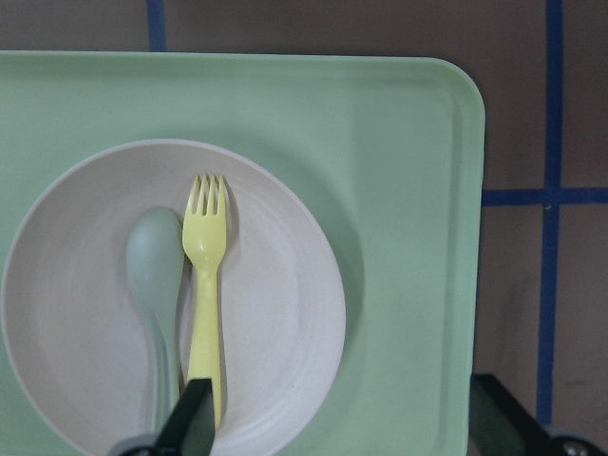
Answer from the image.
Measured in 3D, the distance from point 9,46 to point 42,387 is 20.7 cm.
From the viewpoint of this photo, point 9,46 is 26.4 cm away.
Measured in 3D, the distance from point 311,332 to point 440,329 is 8.1 cm.
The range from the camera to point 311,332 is 27.8 cm.
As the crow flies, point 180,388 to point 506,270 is 22.0 cm.
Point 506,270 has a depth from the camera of 27.6 cm.
